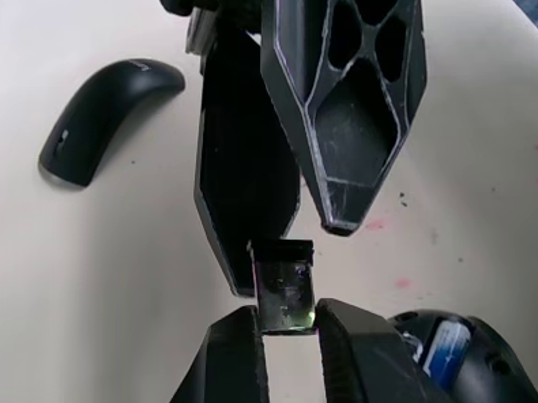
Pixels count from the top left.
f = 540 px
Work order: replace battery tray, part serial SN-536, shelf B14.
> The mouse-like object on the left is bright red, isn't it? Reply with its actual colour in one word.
Black
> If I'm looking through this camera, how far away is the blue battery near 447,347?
19.6 centimeters
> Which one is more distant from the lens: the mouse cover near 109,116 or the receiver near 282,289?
the mouse cover
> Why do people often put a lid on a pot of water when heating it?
A lid keeps the heat in, so the water boils sooner.
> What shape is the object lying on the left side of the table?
It is long and curved, with rounded corners.
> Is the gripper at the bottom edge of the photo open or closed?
It is closed around a small shiny object.
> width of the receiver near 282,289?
1.1 centimeters
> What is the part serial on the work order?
The part serial is SN-536.
